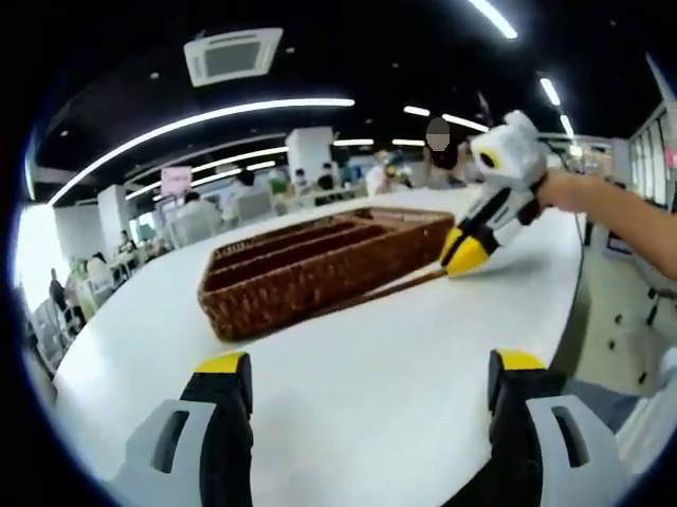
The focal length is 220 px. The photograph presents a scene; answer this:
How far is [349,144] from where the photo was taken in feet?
13.228

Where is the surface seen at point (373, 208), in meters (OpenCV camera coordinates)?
(0.034, -0.114, 0.492)

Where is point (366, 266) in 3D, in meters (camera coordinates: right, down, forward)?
(0.008, 0.008, 0.243)

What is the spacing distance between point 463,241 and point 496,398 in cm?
20.6

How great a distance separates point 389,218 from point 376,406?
38.5 cm

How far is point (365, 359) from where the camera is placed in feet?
0.494

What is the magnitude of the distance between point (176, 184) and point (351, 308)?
288.7 cm

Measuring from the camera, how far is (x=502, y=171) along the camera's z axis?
0.624 ft

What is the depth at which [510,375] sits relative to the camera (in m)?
0.069

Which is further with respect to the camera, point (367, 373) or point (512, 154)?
point (512, 154)

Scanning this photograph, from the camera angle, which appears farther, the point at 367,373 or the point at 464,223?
the point at 464,223

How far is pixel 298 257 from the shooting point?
11.25 inches

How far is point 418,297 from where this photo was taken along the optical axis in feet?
0.715

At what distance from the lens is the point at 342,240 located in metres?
0.315

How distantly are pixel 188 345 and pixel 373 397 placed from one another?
0.646 ft

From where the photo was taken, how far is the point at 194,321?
0.218 meters

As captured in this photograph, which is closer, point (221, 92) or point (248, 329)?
point (248, 329)

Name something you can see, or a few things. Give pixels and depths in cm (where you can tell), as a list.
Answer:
- table (370, 359): 14.9 cm
- wicker tray (317, 269): 21.3 cm
- ceiling vent (233, 55)
